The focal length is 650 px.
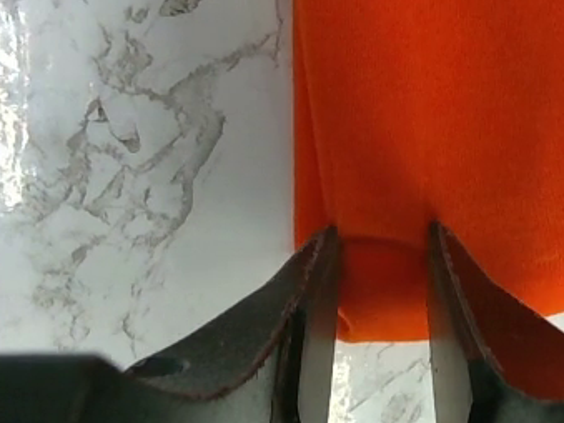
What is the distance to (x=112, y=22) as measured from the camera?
128 mm

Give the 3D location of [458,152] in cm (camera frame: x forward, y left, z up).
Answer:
(14.4, -4.0, 1.3)

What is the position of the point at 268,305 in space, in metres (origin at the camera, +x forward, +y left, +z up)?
(0.100, 0.002, -0.014)

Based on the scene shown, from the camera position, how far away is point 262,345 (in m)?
0.086

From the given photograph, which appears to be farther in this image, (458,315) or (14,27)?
(14,27)

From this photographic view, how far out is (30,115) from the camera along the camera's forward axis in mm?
133

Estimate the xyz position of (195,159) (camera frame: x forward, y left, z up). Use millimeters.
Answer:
(143, 18, 11)

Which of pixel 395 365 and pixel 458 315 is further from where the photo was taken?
pixel 395 365

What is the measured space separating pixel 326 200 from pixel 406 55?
0.037m

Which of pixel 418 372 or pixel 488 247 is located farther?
pixel 418 372

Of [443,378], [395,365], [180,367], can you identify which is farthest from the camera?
[395,365]

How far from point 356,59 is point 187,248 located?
57mm

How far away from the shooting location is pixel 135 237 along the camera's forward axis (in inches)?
5.85

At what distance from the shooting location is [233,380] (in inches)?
2.81

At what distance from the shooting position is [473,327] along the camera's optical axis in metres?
0.087

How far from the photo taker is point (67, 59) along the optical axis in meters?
0.130

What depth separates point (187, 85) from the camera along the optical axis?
0.445ft

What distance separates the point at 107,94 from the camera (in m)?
0.134

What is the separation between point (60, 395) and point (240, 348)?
0.163 feet

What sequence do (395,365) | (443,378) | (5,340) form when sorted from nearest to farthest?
(443,378), (5,340), (395,365)

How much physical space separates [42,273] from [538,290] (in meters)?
0.117

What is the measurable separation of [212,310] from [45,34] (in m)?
0.071

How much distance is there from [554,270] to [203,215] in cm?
8.9
